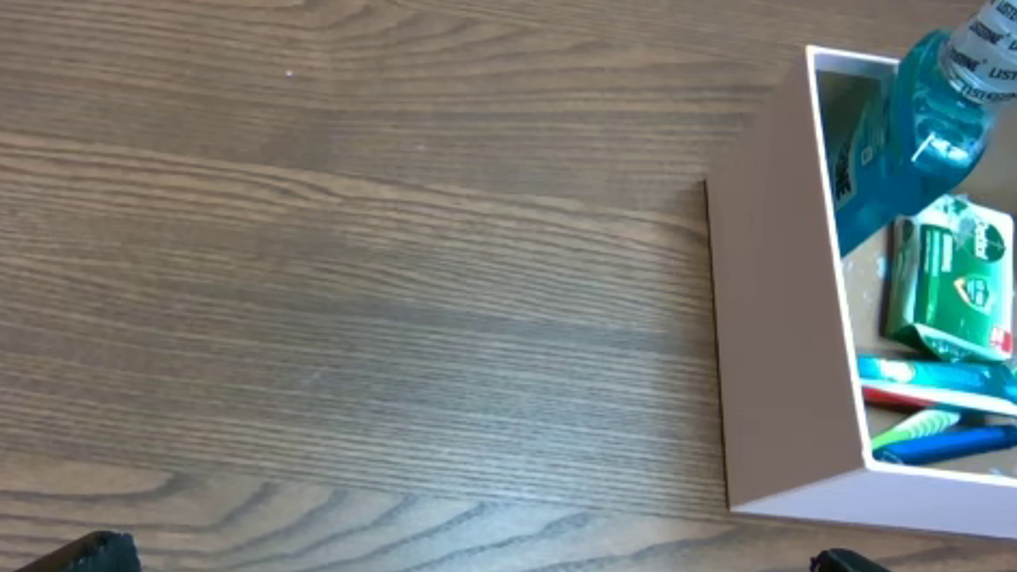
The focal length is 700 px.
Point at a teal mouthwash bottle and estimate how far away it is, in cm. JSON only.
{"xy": [901, 158], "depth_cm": 25.6}
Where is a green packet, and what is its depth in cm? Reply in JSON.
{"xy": [953, 257], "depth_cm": 35.8}
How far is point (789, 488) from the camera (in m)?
0.280
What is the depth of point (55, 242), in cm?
33.2
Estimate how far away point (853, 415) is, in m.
0.243
